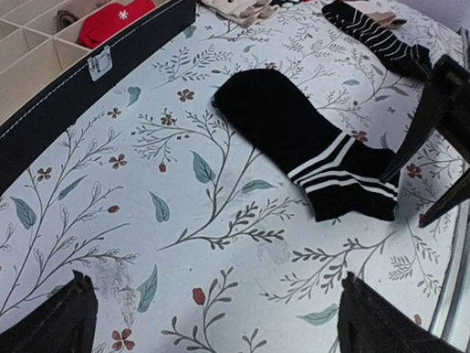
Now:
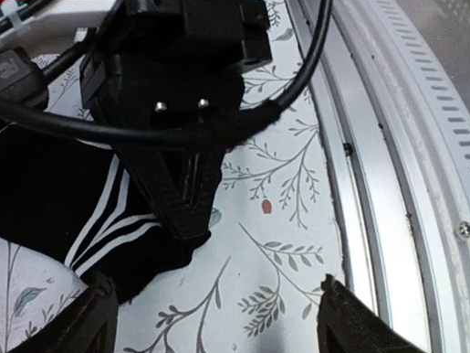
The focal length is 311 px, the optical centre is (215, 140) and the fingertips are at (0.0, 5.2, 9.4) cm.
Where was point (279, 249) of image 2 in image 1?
[420, 242]
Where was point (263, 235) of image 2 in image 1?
[415, 230]
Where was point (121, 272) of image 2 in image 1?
[334, 202]
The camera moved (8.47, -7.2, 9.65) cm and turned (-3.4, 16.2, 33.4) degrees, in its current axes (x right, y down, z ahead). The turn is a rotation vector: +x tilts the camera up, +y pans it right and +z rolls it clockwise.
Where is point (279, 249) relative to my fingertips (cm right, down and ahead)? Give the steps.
Same point in image 1: (420, 242)
Lens distortion: too large to triangulate
Depth ≈ 14.9 cm
Right of the camera ≈ 3.3 cm
Down from the camera ≈ 5.5 cm
From the fingertips = (right, down, depth) − fingertips = (3.3, 5.5, 14.9) − (0.0, 5.2, 9.4) = (3.3, 0.3, 5.5) cm
Between the fingers? no
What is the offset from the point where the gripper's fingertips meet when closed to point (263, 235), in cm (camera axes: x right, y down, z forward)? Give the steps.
Same point in image 1: (415, 230)
Lens distortion: too large to triangulate
Depth ≈ 15.4 cm
Right of the camera ≈ 2.5 cm
Down from the camera ≈ 4.9 cm
From the fingertips = (right, down, depth) − fingertips = (2.5, 4.9, 15.4) − (0.0, 5.2, 9.4) = (2.5, -0.3, 6.0) cm
Between the fingers? no
